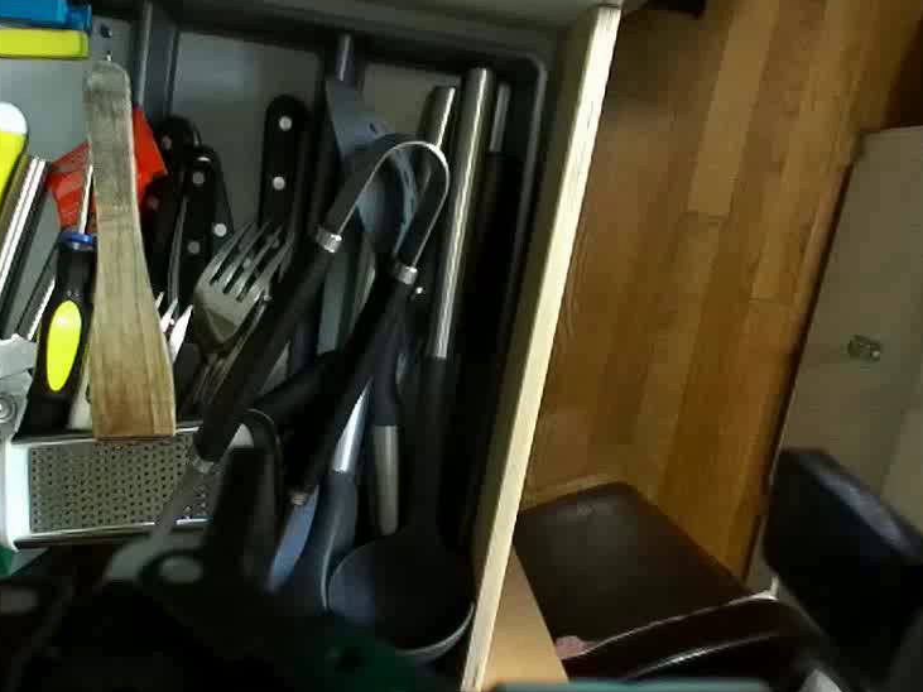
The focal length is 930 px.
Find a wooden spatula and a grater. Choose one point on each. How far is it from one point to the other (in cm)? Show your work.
Wooden spatula: pixel (125, 258), depth: about 51.4 cm
Grater: pixel (96, 484), depth: about 53.6 cm
Offset across the image: about 13.0 cm
Depth offset = 53.6 - 51.4 = 2.2 cm
Straight-line distance = sqrt(offset across the image^2 + depth offset^2) = sqrt(13.0^2 + 2.2^2) = 13.2 cm
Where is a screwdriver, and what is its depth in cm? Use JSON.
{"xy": [63, 320], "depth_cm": 51.3}
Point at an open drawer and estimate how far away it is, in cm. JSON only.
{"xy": [554, 294], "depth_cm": 47.4}
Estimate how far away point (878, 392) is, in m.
1.057
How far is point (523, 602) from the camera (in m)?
0.643
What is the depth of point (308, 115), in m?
0.528
